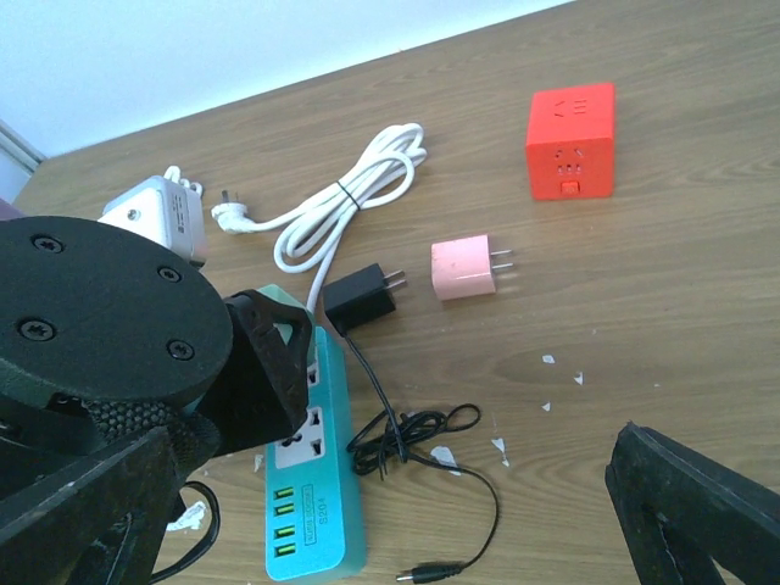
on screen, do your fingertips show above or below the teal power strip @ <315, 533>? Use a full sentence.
The fingertips appear above the teal power strip @ <315, 533> in the image.
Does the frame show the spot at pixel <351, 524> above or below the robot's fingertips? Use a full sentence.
The spot at pixel <351, 524> appears below the robot's fingertips in the frame.
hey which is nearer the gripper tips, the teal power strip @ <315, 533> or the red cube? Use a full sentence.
Of the teal power strip and the red cube, the fingers are closer to the teal power strip.
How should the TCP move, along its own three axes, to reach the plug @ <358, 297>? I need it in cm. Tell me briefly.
Go 2.4 cm left, 8.4 cm down and 24.0 cm forward.
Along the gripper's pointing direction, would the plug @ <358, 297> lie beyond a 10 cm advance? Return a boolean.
true
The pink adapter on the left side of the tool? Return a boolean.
false
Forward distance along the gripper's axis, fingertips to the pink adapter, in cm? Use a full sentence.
Along where the gripper points, the separation between its tips and the pink adapter is 24.3 cm.
